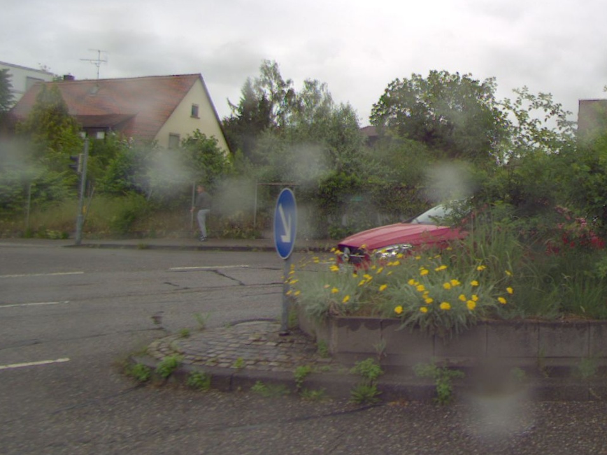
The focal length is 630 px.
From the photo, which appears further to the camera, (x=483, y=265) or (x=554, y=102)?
(x=554, y=102)

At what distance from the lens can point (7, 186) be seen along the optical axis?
89.4ft

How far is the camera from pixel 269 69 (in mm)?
75356

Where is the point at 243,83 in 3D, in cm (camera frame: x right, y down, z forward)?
(-640, -1533, 7100)

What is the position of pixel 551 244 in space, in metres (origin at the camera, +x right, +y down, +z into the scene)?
(2.23, 0.16, 5.40)

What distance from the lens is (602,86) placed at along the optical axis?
5.28 m

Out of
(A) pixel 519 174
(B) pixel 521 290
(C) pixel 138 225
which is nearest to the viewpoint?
(B) pixel 521 290

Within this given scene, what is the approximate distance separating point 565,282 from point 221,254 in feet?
35.5

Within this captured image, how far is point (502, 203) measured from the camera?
6.22 metres

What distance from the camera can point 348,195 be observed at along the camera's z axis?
20143 mm

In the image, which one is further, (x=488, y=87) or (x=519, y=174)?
(x=488, y=87)

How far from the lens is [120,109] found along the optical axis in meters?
50.2

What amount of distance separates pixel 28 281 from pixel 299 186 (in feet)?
36.4

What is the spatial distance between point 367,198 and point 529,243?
551 inches

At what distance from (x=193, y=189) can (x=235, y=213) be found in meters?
2.08

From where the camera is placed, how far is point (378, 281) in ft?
20.2

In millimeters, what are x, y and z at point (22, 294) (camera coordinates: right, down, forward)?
(-3693, 839, 9449)

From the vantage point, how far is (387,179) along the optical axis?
2117 cm

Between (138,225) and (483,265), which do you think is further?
(138,225)

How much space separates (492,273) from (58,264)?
9.94 meters

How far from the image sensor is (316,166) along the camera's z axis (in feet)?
68.6

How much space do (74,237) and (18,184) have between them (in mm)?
6792

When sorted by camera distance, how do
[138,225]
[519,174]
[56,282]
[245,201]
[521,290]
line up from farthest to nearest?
[138,225]
[245,201]
[56,282]
[519,174]
[521,290]
